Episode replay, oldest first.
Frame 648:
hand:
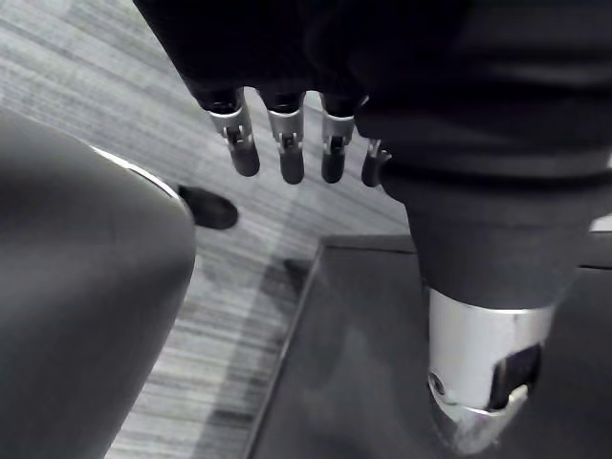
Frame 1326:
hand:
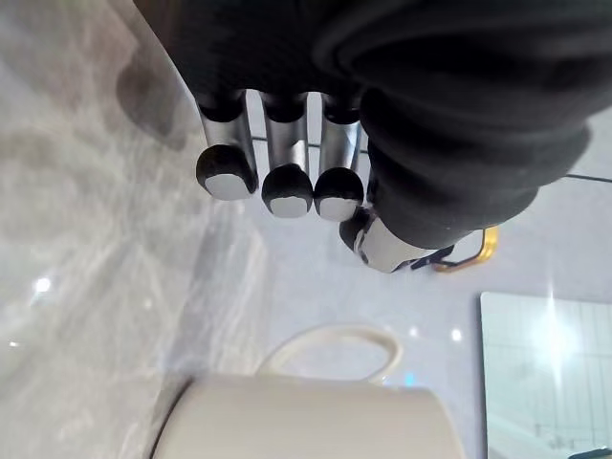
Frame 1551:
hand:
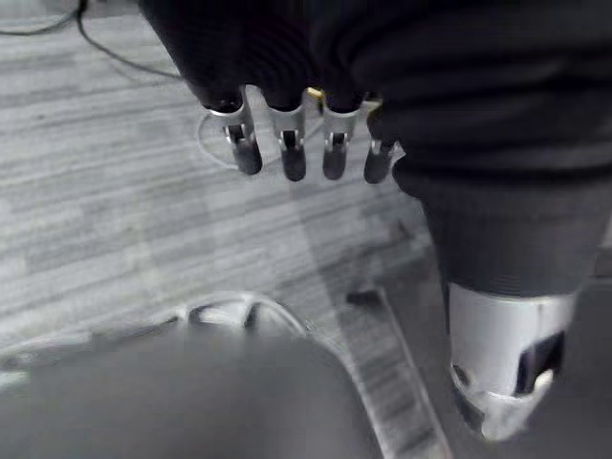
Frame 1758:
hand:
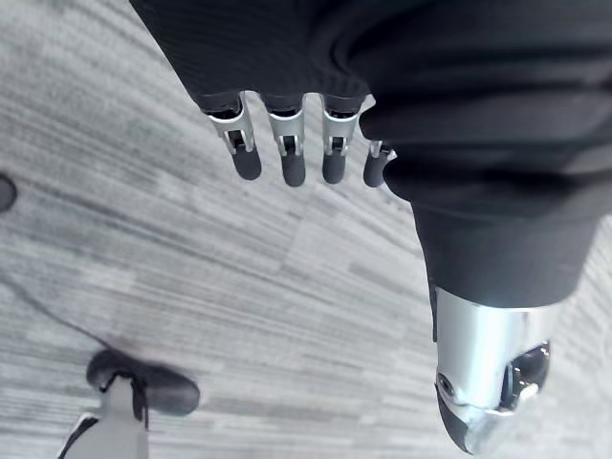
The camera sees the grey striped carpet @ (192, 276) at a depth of twenty-three inches.
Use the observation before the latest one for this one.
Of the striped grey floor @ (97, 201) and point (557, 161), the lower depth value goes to point (557, 161).
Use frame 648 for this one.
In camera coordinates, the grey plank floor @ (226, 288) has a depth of twenty-five inches.
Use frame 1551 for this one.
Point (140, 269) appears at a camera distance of twenty-two inches.
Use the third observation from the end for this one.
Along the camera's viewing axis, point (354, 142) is four inches out.
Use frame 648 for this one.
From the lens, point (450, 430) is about four inches away.
